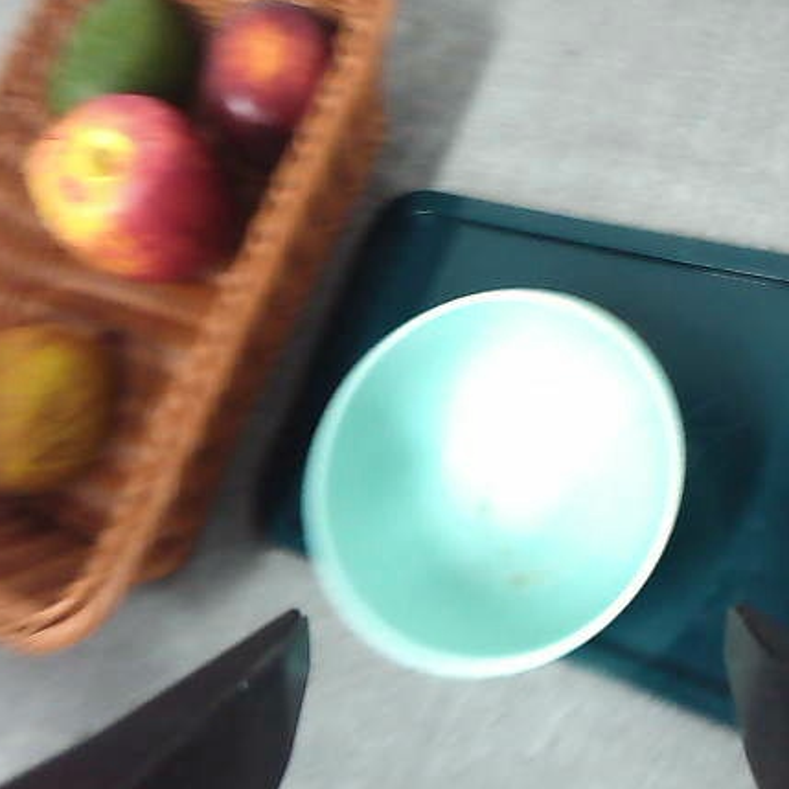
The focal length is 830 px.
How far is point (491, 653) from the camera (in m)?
0.24
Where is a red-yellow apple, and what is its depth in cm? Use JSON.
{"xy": [124, 184], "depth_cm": 31.8}
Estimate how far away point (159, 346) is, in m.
0.37
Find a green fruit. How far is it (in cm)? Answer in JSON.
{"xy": [129, 43], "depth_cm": 35.0}
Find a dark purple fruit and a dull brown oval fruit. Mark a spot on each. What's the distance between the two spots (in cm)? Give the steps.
Dark purple fruit: pixel (262, 67), depth ≈ 32.1 cm
Dull brown oval fruit: pixel (32, 405), depth ≈ 32.4 cm
Difference in the image plane ≈ 15.8 cm
Depth difference = 32.4 − 32.1 = 0.3 cm
Total distance = √(difference in the image plane² + depth difference²) = √(15.8² + 0.3²) = 15.8 cm
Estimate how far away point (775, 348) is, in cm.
29.7
